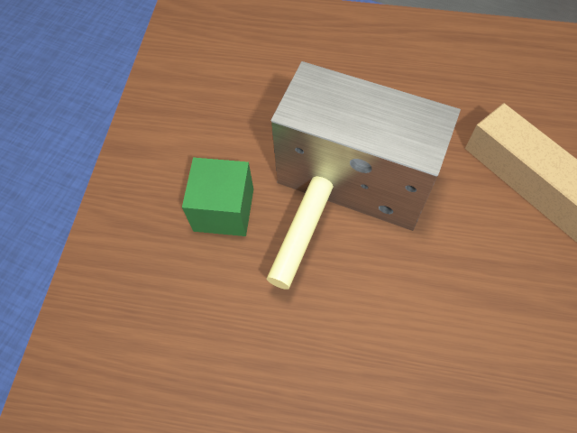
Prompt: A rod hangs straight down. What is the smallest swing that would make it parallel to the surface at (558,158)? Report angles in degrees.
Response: 90°

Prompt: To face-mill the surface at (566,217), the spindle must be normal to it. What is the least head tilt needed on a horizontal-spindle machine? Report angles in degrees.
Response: 0°

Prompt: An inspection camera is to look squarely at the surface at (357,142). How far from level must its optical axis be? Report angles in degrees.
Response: 89°

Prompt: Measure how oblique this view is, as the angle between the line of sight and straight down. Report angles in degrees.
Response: 26°

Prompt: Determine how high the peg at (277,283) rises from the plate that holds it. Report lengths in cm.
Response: 6.4cm

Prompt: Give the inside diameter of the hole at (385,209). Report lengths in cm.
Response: 0.9cm

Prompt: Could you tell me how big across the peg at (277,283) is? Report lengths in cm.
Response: 1.3cm

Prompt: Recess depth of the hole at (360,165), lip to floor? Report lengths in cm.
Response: 0.4cm

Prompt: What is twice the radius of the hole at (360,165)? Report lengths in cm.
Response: 1.2cm

